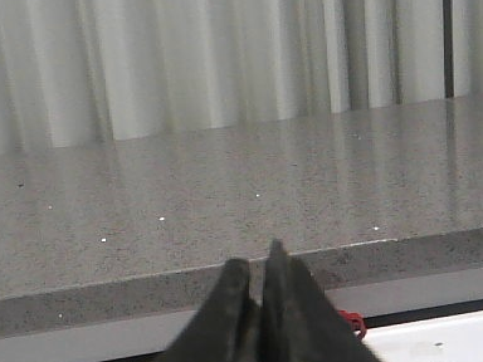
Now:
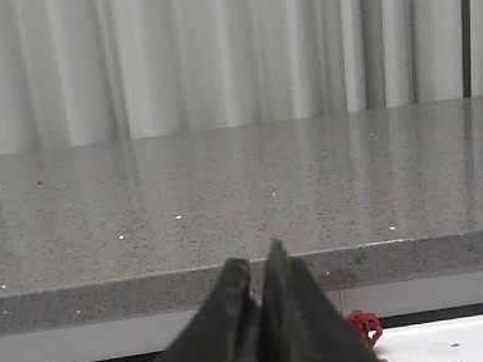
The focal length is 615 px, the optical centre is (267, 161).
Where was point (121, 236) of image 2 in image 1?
[103, 239]
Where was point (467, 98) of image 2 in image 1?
[449, 98]
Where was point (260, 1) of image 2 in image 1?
[243, 2]
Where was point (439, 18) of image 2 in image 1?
[421, 18]
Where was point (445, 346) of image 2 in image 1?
[429, 345]
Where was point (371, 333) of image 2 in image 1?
[356, 333]
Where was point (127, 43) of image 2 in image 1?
[109, 44]
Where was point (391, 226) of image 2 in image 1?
[375, 226]
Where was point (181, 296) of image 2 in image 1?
[165, 298]
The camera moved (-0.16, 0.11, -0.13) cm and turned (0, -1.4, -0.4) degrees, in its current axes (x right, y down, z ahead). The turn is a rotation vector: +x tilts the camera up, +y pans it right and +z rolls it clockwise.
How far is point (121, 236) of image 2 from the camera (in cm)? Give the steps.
Match in image 1: (103, 239)
Lens distortion: small
With the camera's turn undone = (103, 239) rotated by (0, 1.4, 0.4) degrees = (118, 237)
Shift in x = 118 − 121 = -3 px, too small to triangulate
Depth ≈ 71.7 cm
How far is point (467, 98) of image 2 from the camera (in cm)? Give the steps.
Match in image 1: (449, 98)
Lens distortion: small
With the camera's turn undone = (449, 98) rotated by (0, 1.4, 0.4) degrees = (466, 99)
Shift in x = 466 − 467 = -1 px, too small to triangulate
Depth ≈ 127.0 cm
